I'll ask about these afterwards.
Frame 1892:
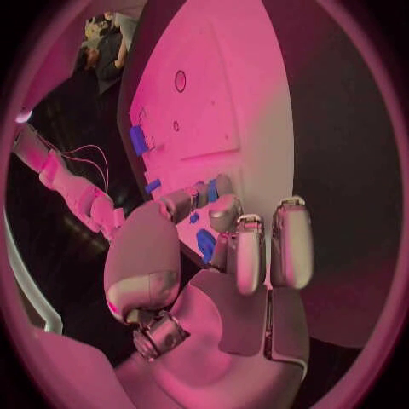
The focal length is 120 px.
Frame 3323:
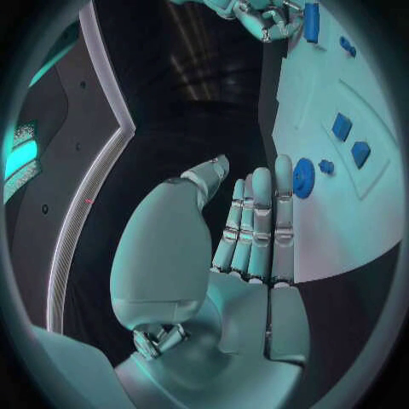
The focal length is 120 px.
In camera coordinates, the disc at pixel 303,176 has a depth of 15.5 cm.
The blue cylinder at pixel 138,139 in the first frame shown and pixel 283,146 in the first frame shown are 29.5 cm apart.
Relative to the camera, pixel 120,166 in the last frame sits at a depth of 116.0 cm.
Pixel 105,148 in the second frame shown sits 104.1 cm from the camera.
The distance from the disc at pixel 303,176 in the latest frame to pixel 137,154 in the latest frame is 150.6 cm.
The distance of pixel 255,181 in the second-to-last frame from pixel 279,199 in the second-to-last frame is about 2.8 cm.
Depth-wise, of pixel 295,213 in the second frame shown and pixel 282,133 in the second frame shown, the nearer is pixel 295,213 in the second frame shown.
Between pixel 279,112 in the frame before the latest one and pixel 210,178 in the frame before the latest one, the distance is 10.2 cm.
